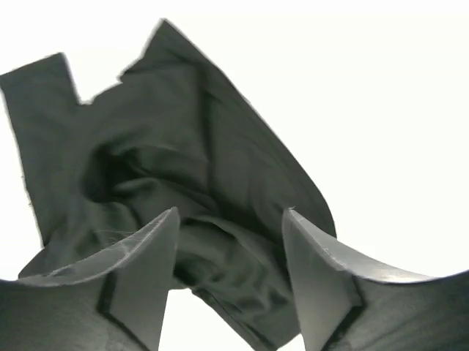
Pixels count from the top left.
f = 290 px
Is the fabric at [171, 138] less than 40 centimetres from where the fingers end? (yes/no)

Yes

